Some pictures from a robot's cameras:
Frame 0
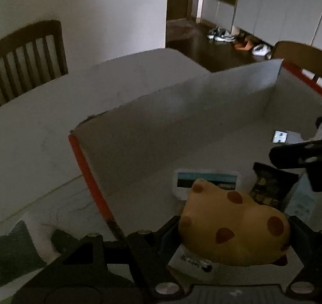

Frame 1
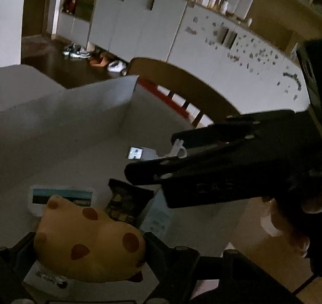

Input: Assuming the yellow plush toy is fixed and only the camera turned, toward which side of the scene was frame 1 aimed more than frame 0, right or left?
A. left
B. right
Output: B. right
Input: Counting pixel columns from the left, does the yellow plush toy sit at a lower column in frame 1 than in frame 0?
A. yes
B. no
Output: A. yes
